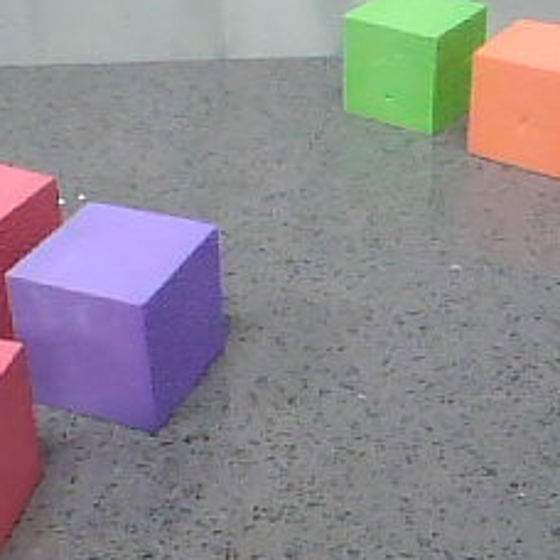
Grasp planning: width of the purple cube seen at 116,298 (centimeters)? Approx. 9cm
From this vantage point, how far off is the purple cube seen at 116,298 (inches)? Approx. 17in
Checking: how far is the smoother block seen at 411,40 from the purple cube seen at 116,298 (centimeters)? Approx. 28cm
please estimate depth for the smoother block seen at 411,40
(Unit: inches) Approx. 26in
